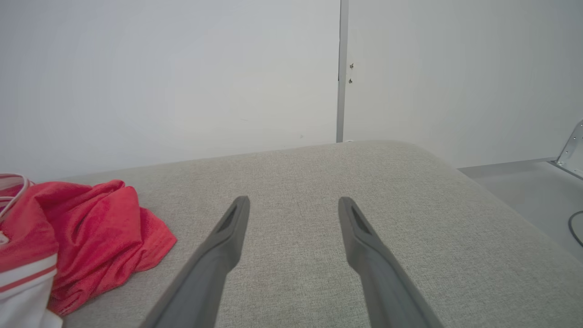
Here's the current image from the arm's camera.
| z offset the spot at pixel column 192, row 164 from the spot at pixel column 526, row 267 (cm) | 21 |
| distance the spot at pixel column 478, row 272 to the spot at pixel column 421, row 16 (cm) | 62 |
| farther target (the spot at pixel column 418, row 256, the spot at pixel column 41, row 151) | spot at pixel column 41, row 151 |
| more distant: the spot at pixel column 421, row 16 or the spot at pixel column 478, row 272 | spot at pixel column 421, row 16 |
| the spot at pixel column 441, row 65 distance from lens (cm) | 64 |
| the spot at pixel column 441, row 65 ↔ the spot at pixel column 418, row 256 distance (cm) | 64 |
